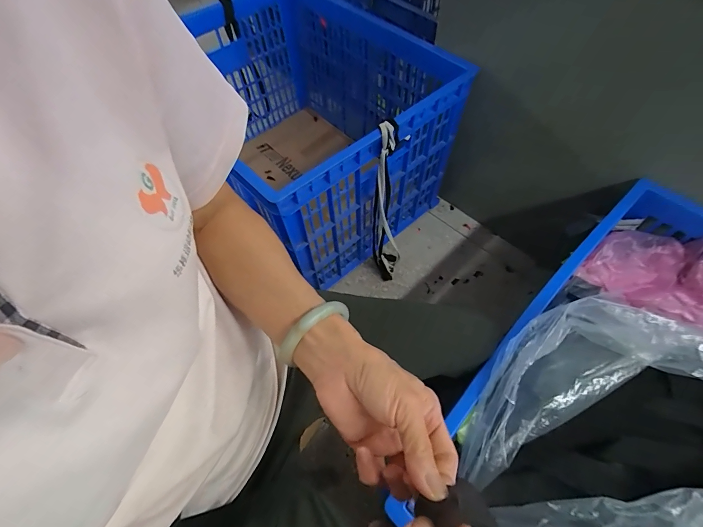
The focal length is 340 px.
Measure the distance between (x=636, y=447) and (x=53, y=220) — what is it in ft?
2.316

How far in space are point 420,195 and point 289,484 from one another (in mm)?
924

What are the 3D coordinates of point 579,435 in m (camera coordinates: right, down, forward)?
(0.348, 0.263, 0.515)

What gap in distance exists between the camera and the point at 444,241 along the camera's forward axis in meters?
1.151

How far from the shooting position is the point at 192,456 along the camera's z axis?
25.8 centimetres

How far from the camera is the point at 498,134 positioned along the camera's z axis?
3.120 ft

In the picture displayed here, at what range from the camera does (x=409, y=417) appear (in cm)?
22.8

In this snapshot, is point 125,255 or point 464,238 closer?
point 125,255

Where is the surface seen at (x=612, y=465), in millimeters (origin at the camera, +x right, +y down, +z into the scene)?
(382, 296, 494)

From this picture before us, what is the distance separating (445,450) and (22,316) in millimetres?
254

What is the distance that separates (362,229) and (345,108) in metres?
0.599

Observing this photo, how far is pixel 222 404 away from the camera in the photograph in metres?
0.278

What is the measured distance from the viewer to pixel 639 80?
0.741 metres

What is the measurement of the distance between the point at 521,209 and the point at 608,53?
440 mm

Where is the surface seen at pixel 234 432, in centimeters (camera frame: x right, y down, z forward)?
(-10.1, 14.6, 29.2)

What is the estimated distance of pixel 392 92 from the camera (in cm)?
110.8

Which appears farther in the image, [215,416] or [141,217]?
[215,416]

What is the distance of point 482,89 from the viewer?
32.83 inches

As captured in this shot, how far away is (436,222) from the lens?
47.15 inches

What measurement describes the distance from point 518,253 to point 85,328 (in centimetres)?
116.8

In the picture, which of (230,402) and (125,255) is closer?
(125,255)

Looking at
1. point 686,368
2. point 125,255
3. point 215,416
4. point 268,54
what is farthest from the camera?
point 268,54

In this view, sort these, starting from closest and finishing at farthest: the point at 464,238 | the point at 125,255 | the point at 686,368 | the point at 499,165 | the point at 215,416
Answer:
the point at 125,255 → the point at 215,416 → the point at 686,368 → the point at 499,165 → the point at 464,238
